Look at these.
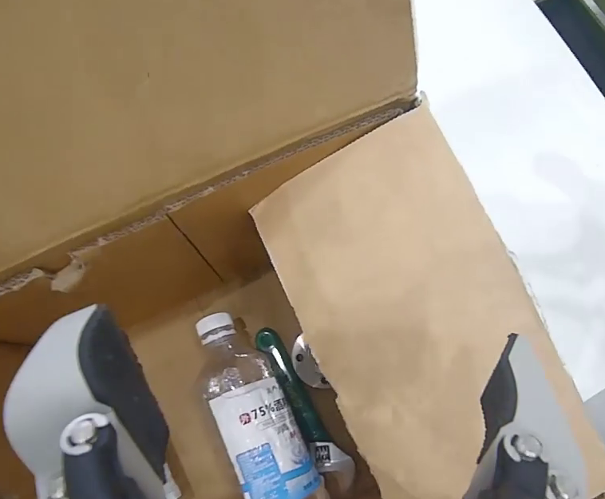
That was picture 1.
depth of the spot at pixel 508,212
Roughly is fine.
389mm
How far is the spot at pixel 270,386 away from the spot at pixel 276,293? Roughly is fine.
98mm
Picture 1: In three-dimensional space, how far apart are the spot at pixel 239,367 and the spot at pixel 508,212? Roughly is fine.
304mm
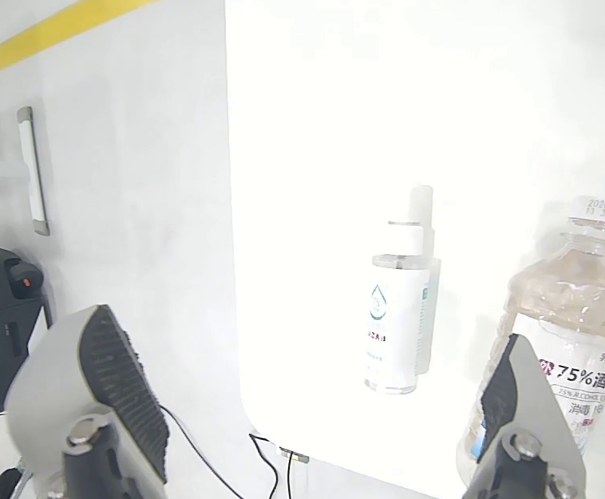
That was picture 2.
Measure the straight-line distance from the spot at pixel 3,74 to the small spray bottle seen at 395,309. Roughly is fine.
2046mm
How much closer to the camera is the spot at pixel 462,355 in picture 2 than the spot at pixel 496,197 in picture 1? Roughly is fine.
133mm
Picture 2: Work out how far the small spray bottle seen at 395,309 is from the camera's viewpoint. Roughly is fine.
246mm
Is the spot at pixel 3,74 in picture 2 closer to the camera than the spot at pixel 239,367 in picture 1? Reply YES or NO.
NO
